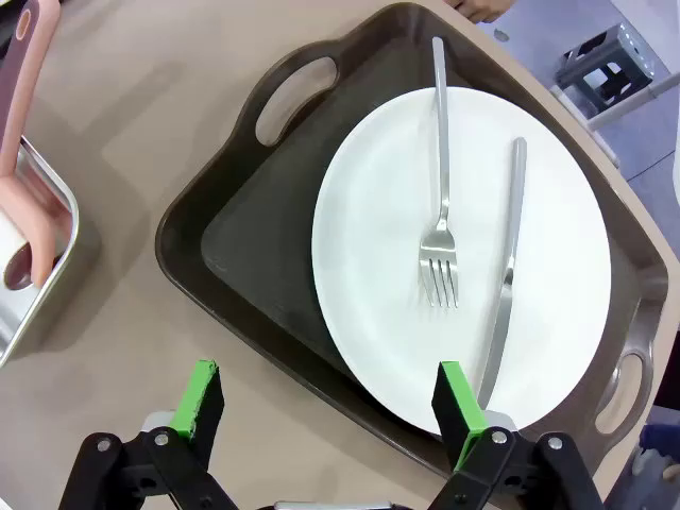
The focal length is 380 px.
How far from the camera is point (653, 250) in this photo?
0.30 m

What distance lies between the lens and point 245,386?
227mm

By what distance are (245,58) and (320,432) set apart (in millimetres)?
268

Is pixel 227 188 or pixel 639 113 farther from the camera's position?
pixel 639 113

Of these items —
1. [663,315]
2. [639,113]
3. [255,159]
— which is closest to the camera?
[255,159]

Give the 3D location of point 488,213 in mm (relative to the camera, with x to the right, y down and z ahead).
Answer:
(110, -37, 274)

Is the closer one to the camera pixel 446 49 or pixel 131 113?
pixel 131 113

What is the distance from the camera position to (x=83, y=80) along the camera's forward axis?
0.23 meters

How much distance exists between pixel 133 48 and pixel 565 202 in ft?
1.22

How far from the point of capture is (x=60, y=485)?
0.615 feet

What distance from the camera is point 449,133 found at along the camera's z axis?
0.883ft

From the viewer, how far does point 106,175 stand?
0.22 metres

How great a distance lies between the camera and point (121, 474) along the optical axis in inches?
3.06

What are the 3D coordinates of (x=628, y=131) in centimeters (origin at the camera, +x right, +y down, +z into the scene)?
(135.6, -62.1, 138.3)

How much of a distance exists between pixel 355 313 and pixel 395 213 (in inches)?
2.89

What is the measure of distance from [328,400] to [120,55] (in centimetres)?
29.2

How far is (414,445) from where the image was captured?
0.22 metres

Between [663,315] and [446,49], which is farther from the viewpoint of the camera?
[663,315]

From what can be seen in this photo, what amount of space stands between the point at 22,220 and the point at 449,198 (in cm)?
27.8

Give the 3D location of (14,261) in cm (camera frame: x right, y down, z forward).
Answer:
(-19.2, -0.1, 16.9)

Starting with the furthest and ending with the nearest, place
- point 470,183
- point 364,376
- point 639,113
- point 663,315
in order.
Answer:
1. point 639,113
2. point 663,315
3. point 470,183
4. point 364,376

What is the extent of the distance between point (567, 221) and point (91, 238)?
0.36m

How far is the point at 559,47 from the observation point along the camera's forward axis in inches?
55.16
